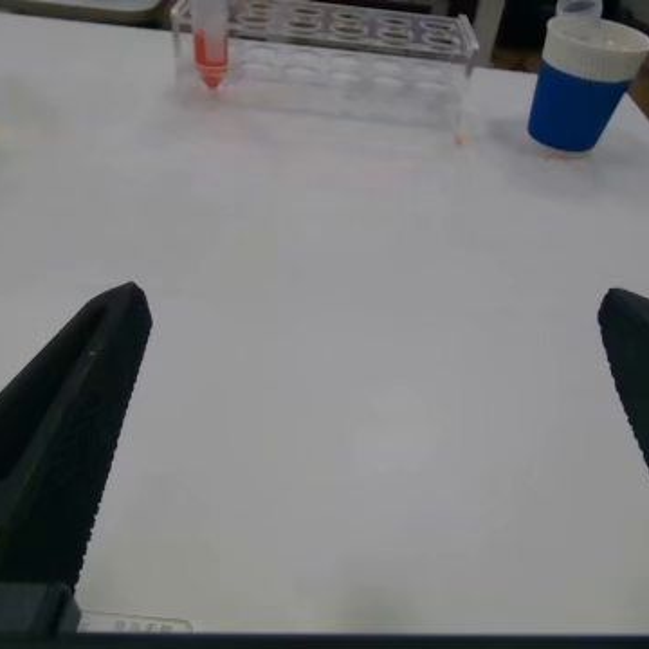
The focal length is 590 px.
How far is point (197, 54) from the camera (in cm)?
48.2
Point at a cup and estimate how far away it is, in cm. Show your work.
Location: (594, 56)
Edges: (539, 77), (622, 94)
Apparent span = √((622 - 539)² + (94 - 77)²) = 85 px
True span ≈ 6.5 cm
Depth = focal length × true span / apparent span = 590 × 6.5 / 85 = 45.1 cm
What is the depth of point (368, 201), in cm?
41.9
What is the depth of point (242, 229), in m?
0.382
